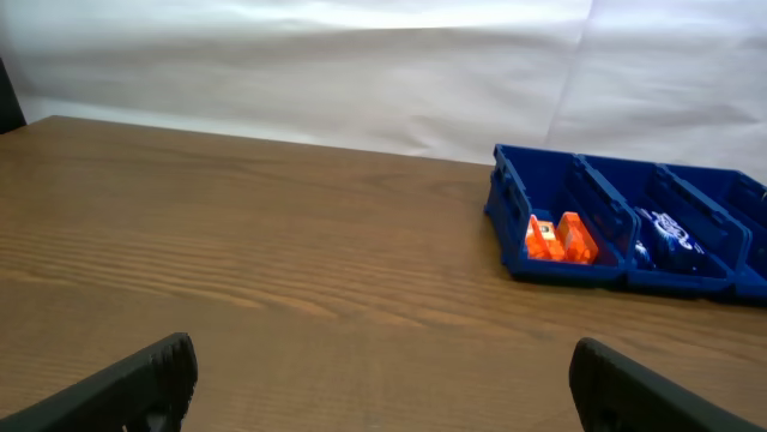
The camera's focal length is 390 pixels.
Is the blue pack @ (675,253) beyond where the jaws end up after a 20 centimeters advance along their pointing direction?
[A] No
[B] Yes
[B] Yes
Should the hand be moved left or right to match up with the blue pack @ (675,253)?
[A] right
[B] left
[A] right
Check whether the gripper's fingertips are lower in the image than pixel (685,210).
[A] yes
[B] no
[A] yes
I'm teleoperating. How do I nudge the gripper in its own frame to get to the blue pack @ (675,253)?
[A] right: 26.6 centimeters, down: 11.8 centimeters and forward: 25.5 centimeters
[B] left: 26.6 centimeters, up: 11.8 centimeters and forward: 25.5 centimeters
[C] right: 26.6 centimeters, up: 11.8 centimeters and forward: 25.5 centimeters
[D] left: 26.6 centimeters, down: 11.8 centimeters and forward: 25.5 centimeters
[A] right: 26.6 centimeters, down: 11.8 centimeters and forward: 25.5 centimeters
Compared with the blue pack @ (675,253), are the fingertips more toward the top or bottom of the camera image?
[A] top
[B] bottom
[B] bottom
